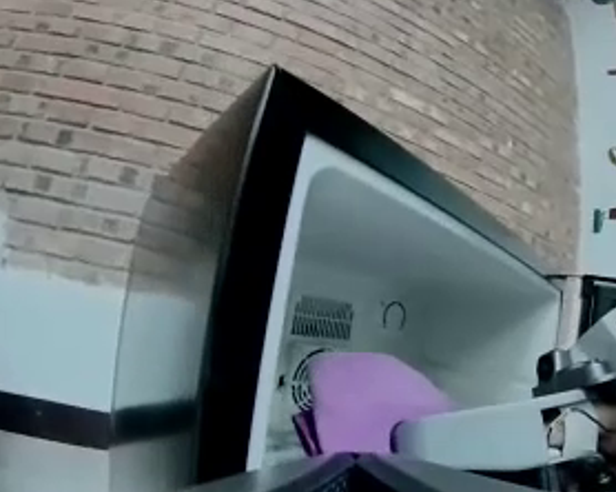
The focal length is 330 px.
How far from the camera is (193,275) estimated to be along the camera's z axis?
13.7cm

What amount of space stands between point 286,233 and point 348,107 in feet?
3.000

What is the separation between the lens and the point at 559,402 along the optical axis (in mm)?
123

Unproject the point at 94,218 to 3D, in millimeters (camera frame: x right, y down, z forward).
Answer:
(-487, -73, 720)

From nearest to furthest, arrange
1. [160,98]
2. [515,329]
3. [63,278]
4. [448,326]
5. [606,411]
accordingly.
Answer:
[606,411], [515,329], [448,326], [63,278], [160,98]

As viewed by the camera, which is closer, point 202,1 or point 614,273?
point 202,1

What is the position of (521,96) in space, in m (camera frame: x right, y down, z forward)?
(0.867, -0.658, 1.202)

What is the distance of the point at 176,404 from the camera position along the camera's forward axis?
12.7cm

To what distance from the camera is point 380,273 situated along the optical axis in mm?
421

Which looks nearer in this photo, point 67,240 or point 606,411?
point 606,411

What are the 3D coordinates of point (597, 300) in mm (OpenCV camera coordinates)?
(324, 52, 292)

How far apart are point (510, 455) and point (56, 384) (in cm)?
83.6

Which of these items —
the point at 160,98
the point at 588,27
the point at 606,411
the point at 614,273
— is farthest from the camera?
the point at 588,27

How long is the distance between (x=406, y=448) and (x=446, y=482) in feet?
0.263

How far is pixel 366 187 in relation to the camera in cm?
15.8

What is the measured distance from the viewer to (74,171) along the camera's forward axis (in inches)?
28.18

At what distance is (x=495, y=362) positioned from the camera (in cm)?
36.7

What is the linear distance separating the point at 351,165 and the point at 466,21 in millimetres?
1458

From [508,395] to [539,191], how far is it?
3.786 feet

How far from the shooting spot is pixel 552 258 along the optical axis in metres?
1.163

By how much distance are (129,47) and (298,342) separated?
86.5cm

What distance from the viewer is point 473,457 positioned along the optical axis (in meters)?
0.128

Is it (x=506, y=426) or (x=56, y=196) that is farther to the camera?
(x=56, y=196)
